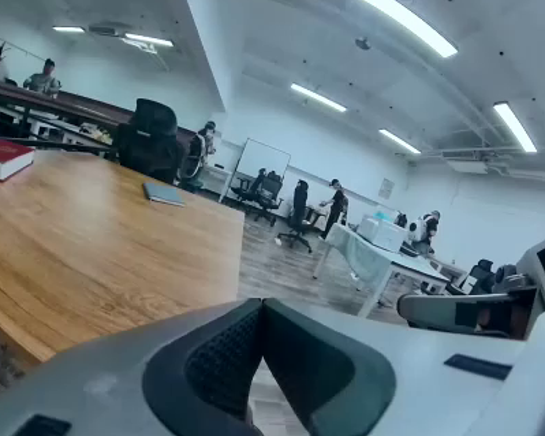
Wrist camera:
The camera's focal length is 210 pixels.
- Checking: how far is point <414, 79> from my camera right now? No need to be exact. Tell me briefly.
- In camera coordinates, point <414, 79> has a depth of 9 feet.
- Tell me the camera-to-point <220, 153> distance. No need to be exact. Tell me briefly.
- The z-distance from the camera to point <220, 153> is 15 feet.
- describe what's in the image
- A tilted view of a bright office or lab with desks, black office chairs, a whiteboard and a few people in the background, with dark gripper fingers up close.
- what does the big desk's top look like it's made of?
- It looks like wood or a wood-effect laminate.
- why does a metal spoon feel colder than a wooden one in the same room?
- Metal conducts heat away from your hand faster than wood does.
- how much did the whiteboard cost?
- Can't tell from a photo.
